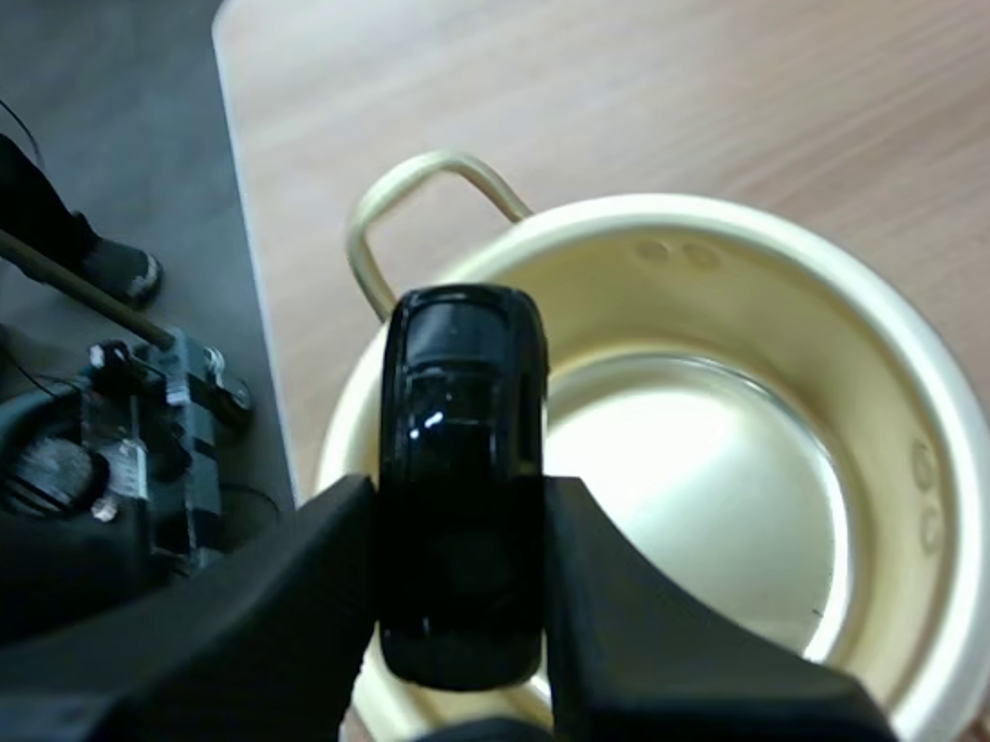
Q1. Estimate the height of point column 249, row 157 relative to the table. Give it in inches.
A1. 0.0 inches

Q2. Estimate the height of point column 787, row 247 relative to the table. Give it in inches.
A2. 2.8 inches

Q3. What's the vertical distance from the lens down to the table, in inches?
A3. 9.4 inches

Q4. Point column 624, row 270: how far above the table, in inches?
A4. 2.0 inches

